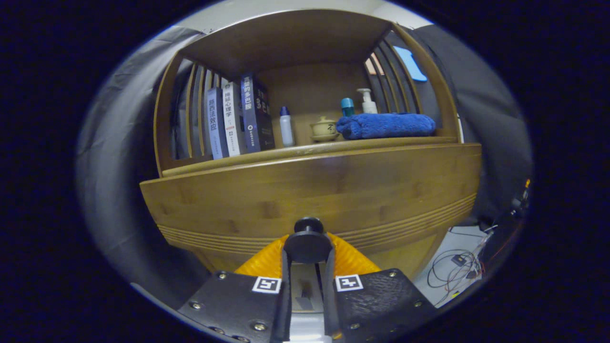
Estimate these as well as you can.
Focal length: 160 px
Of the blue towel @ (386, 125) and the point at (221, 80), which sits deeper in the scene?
point at (221, 80)

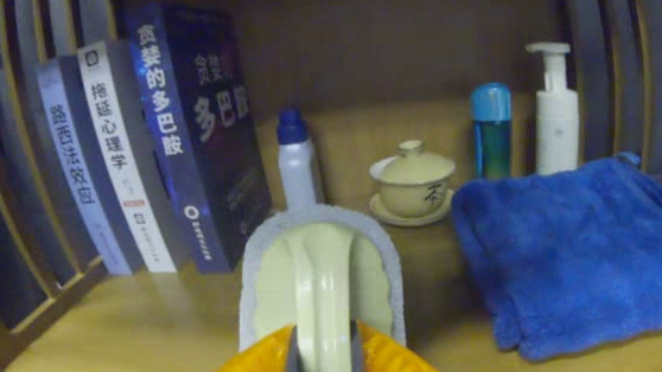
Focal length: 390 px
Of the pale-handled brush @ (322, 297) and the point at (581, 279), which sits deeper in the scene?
point at (581, 279)

